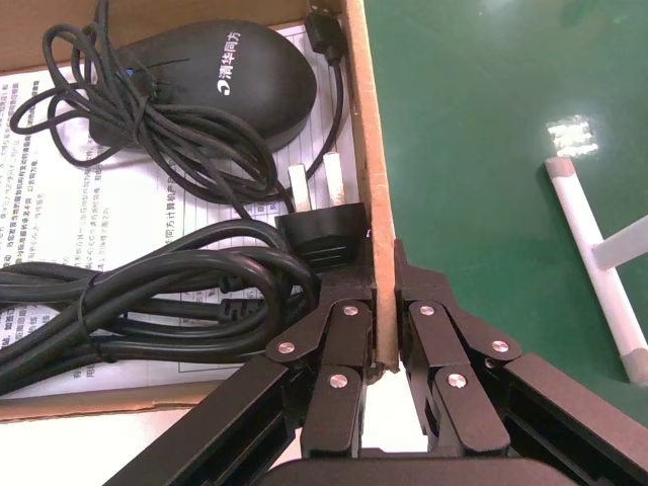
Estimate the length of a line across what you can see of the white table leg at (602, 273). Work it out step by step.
Physical size ≈ 59.4 cm
Edges: (554, 157), (647, 383)
Size in pixels = √((647 - 554)² + (383 - 157)²) = 244 px
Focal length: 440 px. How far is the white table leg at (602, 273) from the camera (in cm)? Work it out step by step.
Distance = focal length · physical size / size in pixels = 440 · 59.4 / 244 = 107.1 cm
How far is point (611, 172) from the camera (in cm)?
120.3
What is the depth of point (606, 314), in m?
1.07
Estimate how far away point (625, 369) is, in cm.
105.4
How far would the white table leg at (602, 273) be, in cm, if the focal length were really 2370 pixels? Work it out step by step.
Distance = focal length · physical size / size in pixels = 2370 · 59.4 / 244 = 577.0 cm
